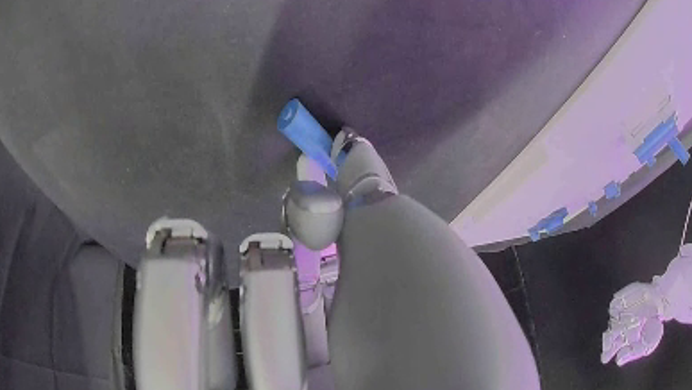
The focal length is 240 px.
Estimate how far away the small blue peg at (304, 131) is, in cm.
10.6
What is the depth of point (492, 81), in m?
0.117
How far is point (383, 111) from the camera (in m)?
0.124
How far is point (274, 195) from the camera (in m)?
0.161
